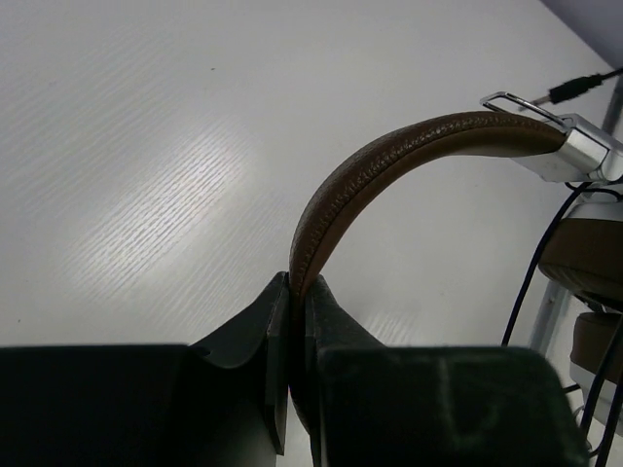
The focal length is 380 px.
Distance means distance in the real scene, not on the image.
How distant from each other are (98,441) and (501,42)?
1.840 ft

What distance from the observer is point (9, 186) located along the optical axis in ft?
0.766

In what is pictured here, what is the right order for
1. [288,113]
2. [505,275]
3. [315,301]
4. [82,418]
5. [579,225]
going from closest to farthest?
1. [82,418]
2. [315,301]
3. [579,225]
4. [288,113]
5. [505,275]

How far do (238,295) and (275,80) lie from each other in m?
0.189

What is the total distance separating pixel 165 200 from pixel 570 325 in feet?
1.225

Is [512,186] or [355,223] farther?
[512,186]

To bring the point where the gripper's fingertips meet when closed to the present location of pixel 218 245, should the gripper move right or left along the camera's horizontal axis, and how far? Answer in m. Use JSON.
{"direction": "left", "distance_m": 0.061}

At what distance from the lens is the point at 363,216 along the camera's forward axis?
31.6cm

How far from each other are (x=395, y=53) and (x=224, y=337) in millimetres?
387

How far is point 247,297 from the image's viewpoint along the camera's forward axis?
263mm

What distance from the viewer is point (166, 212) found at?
262mm

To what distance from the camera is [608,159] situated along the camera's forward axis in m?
0.134

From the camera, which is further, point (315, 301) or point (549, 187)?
point (549, 187)

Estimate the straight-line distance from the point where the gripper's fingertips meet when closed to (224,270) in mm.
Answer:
127

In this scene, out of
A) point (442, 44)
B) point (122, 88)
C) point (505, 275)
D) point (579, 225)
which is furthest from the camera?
point (442, 44)

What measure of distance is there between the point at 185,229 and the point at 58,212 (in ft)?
0.253

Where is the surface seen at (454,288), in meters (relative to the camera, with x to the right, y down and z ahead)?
(0.120, 0.042, 0.325)

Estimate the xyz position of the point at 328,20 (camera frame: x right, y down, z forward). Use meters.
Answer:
(0.014, -0.214, 0.371)

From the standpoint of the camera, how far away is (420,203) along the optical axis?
0.341 metres

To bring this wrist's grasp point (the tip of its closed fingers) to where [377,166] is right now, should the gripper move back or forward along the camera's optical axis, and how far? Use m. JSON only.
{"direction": "back", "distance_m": 0.029}

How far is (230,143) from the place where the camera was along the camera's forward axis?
0.966ft

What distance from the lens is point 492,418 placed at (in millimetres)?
30

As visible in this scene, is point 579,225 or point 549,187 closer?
point 579,225

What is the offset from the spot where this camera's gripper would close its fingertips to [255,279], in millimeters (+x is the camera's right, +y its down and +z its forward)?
(-36, 13, 120)

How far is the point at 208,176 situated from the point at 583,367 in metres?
0.248

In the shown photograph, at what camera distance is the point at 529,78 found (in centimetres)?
45.8

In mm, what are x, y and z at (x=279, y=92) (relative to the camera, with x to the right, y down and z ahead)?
(-29, -125, 325)
